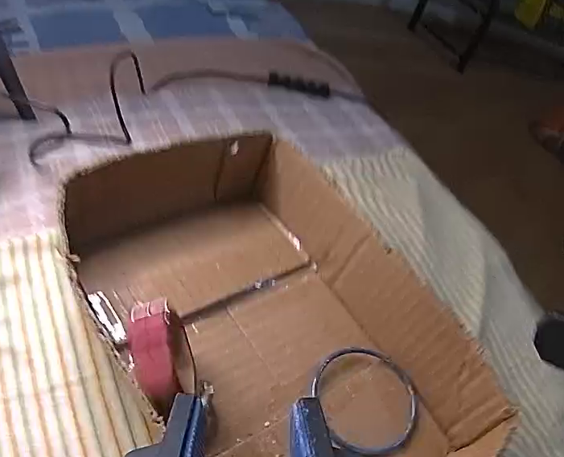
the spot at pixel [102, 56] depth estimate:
19.3 inches.
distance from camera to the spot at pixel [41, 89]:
16.7 inches.
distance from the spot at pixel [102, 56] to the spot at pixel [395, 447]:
18.3 inches.
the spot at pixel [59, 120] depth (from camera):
15.7 inches.
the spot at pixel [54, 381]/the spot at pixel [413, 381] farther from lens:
The spot at pixel [413, 381].
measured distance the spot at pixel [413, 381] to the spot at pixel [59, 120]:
14.0 inches.
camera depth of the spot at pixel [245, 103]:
19.3 inches.
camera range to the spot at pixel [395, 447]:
10.7 inches.
